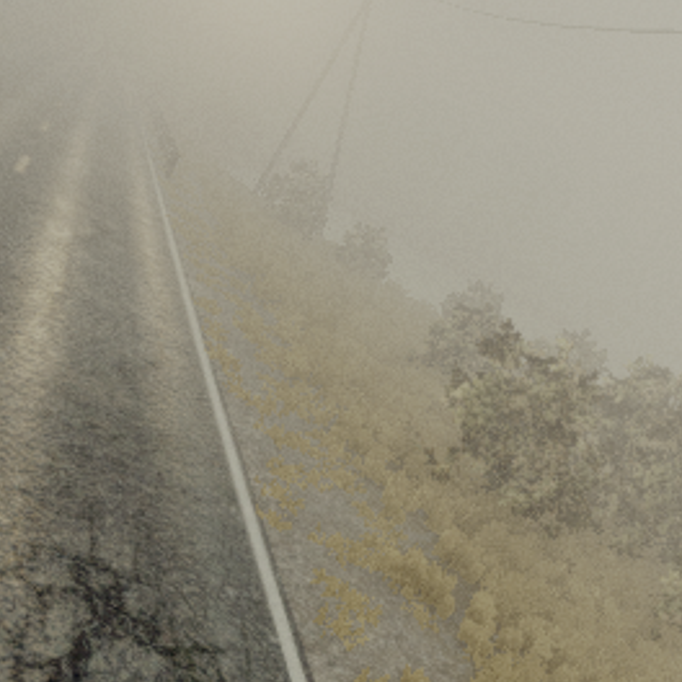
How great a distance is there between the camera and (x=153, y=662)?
6183mm

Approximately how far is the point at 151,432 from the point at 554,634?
18.4ft

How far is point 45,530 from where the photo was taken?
704cm

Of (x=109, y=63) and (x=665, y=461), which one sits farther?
(x=109, y=63)

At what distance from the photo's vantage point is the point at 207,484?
9461mm

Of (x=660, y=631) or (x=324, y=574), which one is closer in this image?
(x=324, y=574)

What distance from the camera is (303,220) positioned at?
3466 centimetres

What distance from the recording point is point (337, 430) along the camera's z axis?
13.4 meters

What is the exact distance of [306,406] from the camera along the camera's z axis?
14.4 meters

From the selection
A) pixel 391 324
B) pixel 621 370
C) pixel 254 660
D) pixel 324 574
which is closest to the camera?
pixel 254 660

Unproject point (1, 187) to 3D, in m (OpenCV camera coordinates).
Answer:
(-6.48, -2.92, 16.91)

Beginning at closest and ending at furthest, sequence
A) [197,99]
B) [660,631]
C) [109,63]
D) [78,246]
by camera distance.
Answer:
[660,631]
[78,246]
[197,99]
[109,63]

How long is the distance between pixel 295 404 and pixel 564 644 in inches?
242

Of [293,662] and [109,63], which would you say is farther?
[109,63]

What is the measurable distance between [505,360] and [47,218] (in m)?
9.14

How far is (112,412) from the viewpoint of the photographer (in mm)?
9890

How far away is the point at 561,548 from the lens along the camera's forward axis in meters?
13.8

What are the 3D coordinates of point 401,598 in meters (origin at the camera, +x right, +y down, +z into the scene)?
(0.74, 3.04, 9.56)

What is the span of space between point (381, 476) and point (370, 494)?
0.59m

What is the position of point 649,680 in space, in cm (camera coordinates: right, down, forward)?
(396, 435, 1002)
